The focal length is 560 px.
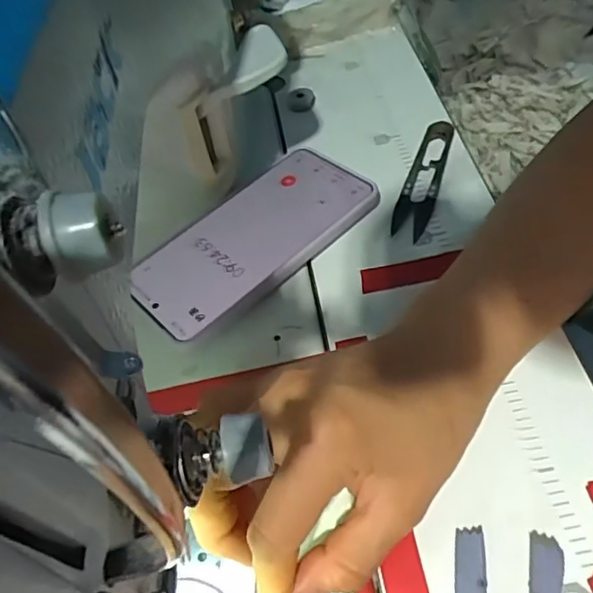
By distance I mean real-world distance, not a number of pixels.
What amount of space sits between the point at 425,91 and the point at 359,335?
20.9 cm

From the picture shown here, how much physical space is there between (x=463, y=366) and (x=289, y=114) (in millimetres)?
272

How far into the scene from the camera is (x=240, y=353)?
307 mm

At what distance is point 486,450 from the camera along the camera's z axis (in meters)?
0.25

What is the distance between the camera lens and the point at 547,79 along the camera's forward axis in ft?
2.87

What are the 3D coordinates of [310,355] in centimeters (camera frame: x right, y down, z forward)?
(0.7, 3.2, 29.8)

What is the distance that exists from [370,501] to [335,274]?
5.84 inches

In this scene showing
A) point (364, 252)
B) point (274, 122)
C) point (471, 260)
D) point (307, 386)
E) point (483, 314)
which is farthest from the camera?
point (274, 122)

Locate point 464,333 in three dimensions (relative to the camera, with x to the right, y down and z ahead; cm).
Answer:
(7.2, 1.6, 23.7)

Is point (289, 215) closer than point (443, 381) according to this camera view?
No

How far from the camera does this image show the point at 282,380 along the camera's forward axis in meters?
0.22

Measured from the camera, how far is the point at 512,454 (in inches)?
9.87

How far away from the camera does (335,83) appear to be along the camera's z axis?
44.3 centimetres

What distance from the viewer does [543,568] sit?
21.7 centimetres

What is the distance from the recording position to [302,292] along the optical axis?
1.070ft

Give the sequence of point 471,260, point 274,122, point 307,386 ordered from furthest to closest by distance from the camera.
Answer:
1. point 274,122
2. point 471,260
3. point 307,386

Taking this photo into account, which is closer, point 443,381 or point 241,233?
point 443,381

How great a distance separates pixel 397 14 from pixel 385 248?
10.22 inches

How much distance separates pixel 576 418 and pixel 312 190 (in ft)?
0.65

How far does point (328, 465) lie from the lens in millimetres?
196

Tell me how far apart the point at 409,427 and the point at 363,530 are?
4.5 centimetres

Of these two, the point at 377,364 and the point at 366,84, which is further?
the point at 366,84

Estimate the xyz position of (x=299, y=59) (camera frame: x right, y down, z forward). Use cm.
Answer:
(0.2, -20.1, 47.1)
